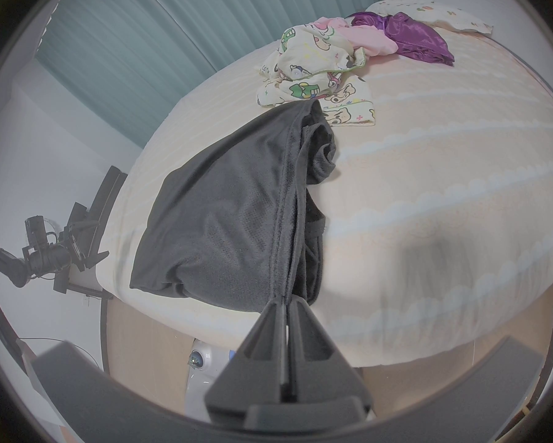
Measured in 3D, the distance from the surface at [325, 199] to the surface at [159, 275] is 21.7cm.
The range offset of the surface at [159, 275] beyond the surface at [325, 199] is 3.4cm.
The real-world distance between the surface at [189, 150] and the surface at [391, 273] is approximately 42.8cm.
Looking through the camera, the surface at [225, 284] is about 13.1cm away.
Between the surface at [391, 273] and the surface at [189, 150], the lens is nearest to the surface at [391, 273].
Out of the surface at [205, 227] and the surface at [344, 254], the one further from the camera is the surface at [205, 227].
